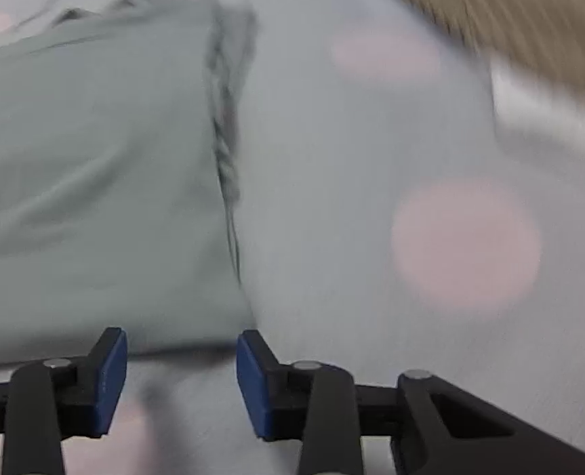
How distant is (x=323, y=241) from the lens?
21.5 centimetres

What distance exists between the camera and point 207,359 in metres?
0.182

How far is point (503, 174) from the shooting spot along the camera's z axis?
23.8cm

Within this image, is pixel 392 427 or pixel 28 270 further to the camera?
pixel 28 270

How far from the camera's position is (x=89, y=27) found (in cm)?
32.3

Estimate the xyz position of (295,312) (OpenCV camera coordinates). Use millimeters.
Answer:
(2, 29, 194)

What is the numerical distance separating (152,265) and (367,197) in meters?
0.099

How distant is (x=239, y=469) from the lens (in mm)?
157

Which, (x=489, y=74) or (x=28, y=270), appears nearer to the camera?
(x=28, y=270)

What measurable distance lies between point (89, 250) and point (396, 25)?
0.252 meters

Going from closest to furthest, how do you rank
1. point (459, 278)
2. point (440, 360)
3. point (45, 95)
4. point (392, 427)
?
point (392, 427)
point (440, 360)
point (459, 278)
point (45, 95)

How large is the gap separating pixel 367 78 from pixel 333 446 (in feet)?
0.827

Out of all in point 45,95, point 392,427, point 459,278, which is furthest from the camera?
point 45,95

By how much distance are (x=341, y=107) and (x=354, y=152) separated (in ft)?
0.119

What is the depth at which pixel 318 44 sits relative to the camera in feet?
1.024

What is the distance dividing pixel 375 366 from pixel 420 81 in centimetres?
17.7

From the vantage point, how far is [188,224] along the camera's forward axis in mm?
214

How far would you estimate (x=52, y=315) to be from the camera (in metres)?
0.187

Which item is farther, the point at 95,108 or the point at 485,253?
the point at 95,108

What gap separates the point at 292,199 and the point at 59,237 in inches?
4.22

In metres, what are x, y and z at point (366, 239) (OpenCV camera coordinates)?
(0.031, 0.001, 0.215)

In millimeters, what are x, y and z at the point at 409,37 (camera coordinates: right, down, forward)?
(82, -130, 317)

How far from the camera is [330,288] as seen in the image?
0.657ft
